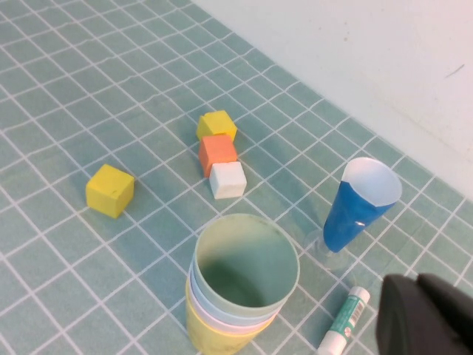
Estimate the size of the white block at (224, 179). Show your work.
Real size ≈ 4.2 cm
Endpoints: (210, 181), (245, 178)
Apparent size = sqrt((245 - 210)^2 + (181 - 178)^2) = 35 px
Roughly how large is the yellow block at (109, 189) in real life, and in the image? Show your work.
Real size ≈ 4.8 cm
Endpoints: (100, 211), (119, 170)
Apparent size = sqrt((119 - 100)^2 + (211 - 170)^2) = 45 px
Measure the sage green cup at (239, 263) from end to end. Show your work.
Real size ≈ 7.7 cm
Endpoints: (195, 249), (296, 282)
Apparent size = sqrt((296 - 195)^2 + (282 - 249)^2) = 106 px
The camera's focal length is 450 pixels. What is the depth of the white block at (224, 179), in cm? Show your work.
Distance from the camera = focal length * real size / apparent size = 450 * 4.2 / 35 = 54.0 cm
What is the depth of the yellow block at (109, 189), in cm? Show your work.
Distance from the camera = focal length * real size / apparent size = 450 * 4.8 / 45 = 48.0 cm
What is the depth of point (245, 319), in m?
0.31
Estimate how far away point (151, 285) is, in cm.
43.7
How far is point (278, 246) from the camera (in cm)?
34.9
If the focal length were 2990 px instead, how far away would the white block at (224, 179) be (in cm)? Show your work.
Distance from the camera = focal length * real size / apparent size = 2990 * 4.2 / 35 = 358.8 cm
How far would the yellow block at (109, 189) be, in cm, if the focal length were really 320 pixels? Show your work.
Distance from the camera = focal length * real size / apparent size = 320 * 4.8 / 45 = 34.1 cm
